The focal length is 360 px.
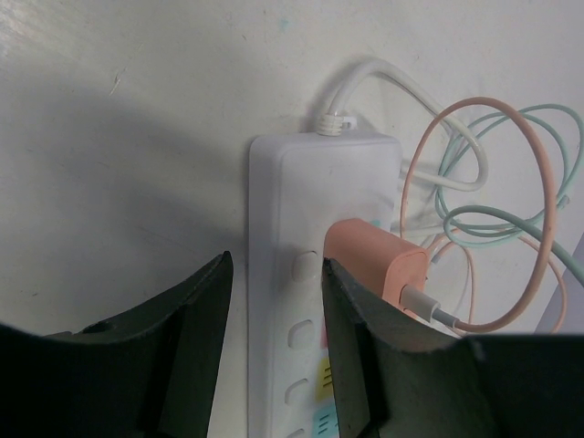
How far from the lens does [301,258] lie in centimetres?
17.3

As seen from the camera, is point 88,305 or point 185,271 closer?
point 88,305

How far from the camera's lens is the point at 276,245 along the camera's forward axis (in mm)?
164

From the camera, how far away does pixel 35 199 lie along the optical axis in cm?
13.1

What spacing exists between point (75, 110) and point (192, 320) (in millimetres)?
94

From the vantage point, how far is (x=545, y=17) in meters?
0.312

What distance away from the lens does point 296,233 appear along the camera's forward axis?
167mm

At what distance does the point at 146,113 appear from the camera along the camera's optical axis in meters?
0.144

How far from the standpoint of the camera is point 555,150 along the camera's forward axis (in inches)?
16.56

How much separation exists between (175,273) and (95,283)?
35mm

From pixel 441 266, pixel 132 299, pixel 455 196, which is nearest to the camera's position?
pixel 132 299

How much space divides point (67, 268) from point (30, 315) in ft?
0.075

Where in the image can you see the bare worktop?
(138,137)

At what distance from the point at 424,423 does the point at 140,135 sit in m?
0.141

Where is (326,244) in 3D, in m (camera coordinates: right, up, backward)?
(0.018, -0.011, -0.178)

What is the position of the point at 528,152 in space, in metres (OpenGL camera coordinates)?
(0.257, 0.074, -0.382)

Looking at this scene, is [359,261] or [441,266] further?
[441,266]

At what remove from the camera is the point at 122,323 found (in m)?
0.077
